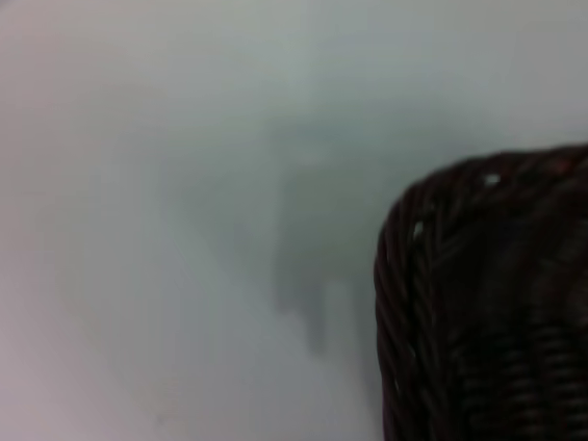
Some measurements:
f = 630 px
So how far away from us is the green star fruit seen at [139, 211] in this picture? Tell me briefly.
I can't spot any green star fruit.
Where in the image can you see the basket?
[509, 320]
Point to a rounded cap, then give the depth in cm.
I don't see the rounded cap anywhere in the frame.
